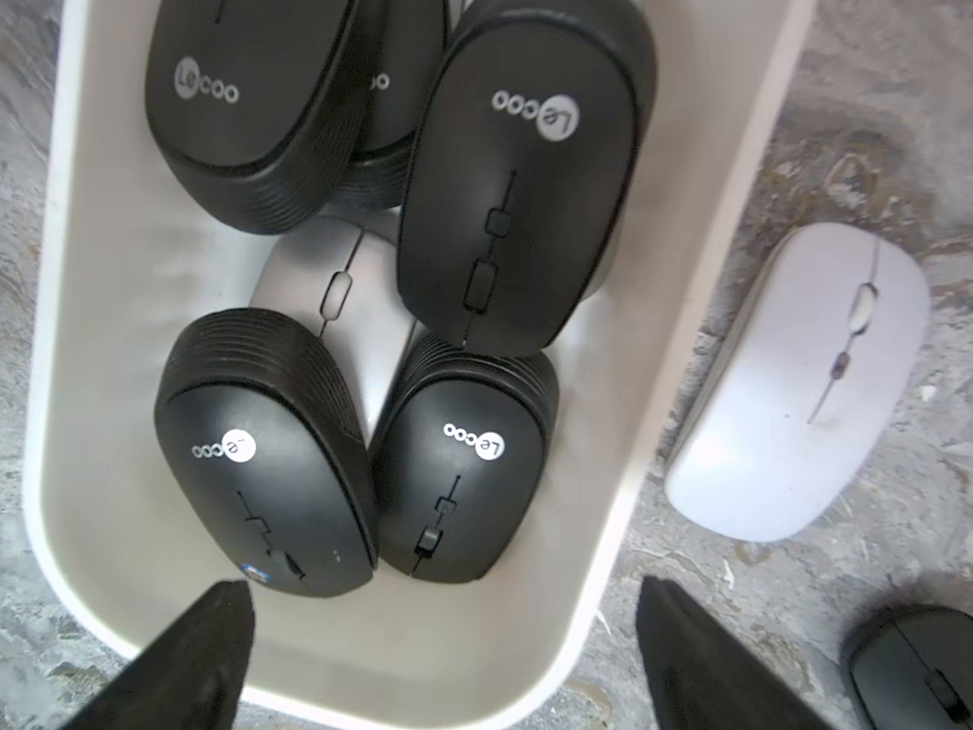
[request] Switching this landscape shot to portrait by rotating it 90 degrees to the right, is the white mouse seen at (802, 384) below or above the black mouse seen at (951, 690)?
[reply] above
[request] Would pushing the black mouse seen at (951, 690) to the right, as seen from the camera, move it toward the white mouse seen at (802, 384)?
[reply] no
